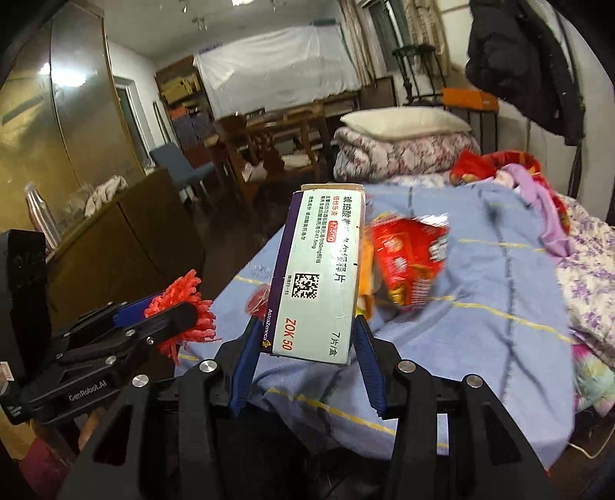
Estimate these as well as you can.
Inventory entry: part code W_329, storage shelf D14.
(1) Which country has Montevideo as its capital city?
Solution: Uruguay
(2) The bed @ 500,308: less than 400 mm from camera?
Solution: yes
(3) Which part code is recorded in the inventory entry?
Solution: The recorded part code is W_329.
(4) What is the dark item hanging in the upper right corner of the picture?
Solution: It is a dark jacket.
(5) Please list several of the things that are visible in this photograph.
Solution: Gripper, box, shiny packet, bed, pillow, chairs, jacket
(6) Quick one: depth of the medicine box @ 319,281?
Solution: 123 mm
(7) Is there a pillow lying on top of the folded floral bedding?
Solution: Yes, a pale pillow is lying on top of the folded floral bedding.
